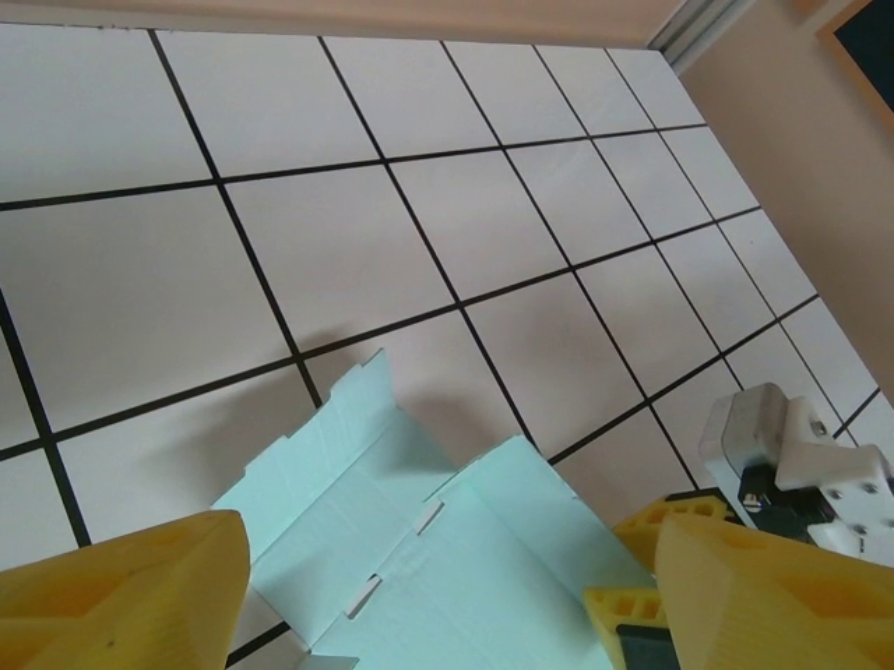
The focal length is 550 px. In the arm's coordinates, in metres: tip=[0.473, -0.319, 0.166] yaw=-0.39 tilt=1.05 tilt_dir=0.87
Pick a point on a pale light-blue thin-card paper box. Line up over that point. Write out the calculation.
Pale light-blue thin-card paper box: at (477, 559)
Going straight down, the gripper lands at: (264, 595)
Error right in the image ≈ 0.095 m
Error up in the image ≈ 0.019 m
Image right, in the arm's axes = (cos(yaw), sin(yaw)) = (cos(-0.39), sin(-0.39)) = (0.925, -0.380)
Image up, in the arm's axes = (-sin(yaw), cos(yaw)) = (0.380, 0.925)
Move = error right × image right + error up × image up = 0.095 × (0.925, -0.380) + 0.019 × (0.380, 0.925) = (0.095, -0.019) m
Target = tip + move = (0.473, -0.319) + (0.095, -0.019) = (0.568, -0.338) m
Distance to move = √(0.095² + (-0.019)²) = 0.097 m
Lined up to begin with (within 0.02 m)? 0.097 ≥ 0.02, so no
